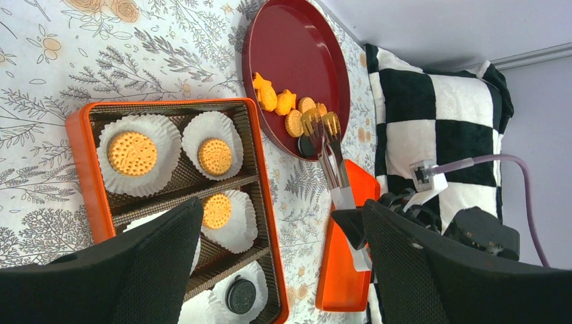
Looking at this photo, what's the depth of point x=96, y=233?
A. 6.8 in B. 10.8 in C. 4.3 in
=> B. 10.8 in
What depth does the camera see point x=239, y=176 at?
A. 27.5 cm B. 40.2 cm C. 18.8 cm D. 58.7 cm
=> B. 40.2 cm
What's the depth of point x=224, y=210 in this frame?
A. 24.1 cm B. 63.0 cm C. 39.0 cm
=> C. 39.0 cm
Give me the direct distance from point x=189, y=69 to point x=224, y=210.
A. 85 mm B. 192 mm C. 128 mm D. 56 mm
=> B. 192 mm
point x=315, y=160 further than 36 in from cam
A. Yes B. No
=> B. No
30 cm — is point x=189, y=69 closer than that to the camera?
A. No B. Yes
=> A. No
